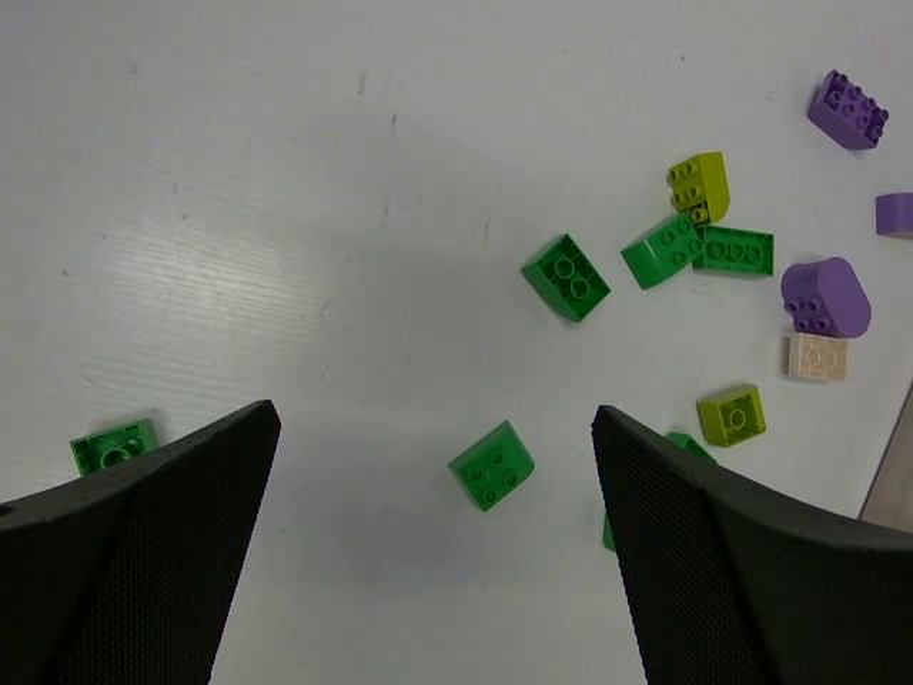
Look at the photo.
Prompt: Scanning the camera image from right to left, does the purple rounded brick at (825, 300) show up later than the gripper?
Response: no

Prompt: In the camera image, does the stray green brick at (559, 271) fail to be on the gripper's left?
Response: yes

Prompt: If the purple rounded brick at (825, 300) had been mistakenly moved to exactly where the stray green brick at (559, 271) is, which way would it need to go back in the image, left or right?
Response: right

